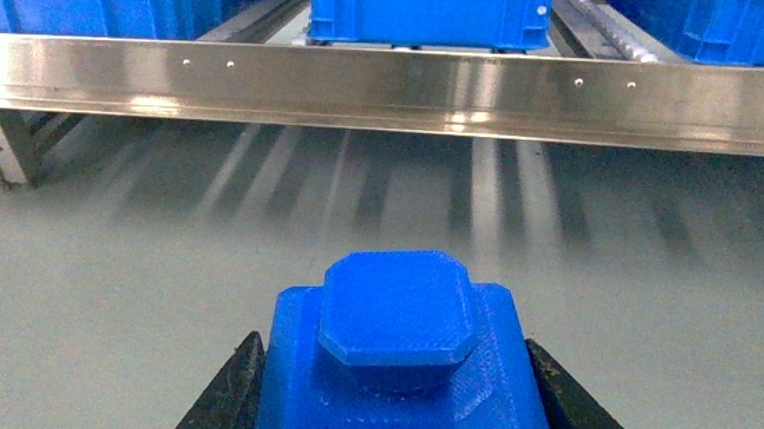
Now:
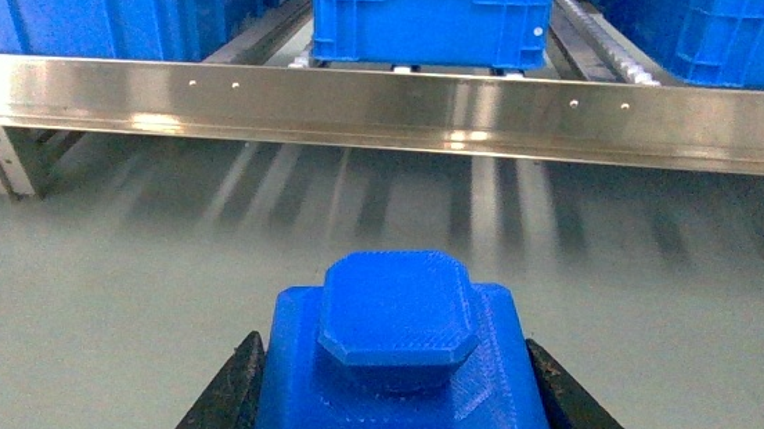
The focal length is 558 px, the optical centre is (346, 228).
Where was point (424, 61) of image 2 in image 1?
[424, 41]
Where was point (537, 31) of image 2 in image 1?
[541, 9]
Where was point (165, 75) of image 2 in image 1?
[160, 54]
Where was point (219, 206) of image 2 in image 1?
[215, 195]
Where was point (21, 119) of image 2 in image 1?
[14, 101]
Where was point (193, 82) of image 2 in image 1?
[187, 61]
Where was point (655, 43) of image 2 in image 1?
[661, 26]
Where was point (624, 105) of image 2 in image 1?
[631, 84]
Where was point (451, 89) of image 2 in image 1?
[452, 67]
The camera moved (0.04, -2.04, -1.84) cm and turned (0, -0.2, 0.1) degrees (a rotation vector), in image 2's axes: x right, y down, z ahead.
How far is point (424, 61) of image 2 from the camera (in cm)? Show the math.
Match in image 1: (424, 41)
Lens distortion: small
With the camera's turn undone = (424, 41) rotated by (0, 0.2, -0.1) degrees = (426, 41)
Disparity in y = 41 - 61 = -20 px
Pixels from centre = 41 - 228 = -187 px
Depth = (focal length × move down - pixels from centre × move ahead) / disparity = (558 × (-2.04) - (-187) × (-1.84)) / (-20) = (-1138.32 - 344.08) / (-20) = -1482.4 / (-20) = 74.1 cm
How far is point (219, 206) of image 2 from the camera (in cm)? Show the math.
Match in image 1: (215, 195)
Lens distortion: small
With the camera's turn undone = (215, 195) rotated by (0, 0.2, -0.1) degrees = (217, 195)
Disparity in y = 195 - 206 = -11 px
Pixels from centre = 195 - 228 = -33 px
Depth = (focal length × move down - pixels from centre × move ahead) / disparity = (558 × (-2.04) - (-33) × (-1.84)) / (-11) = (-1138.32 - 60.72) / (-11) = -1199.04 / (-11) = 109.0 cm
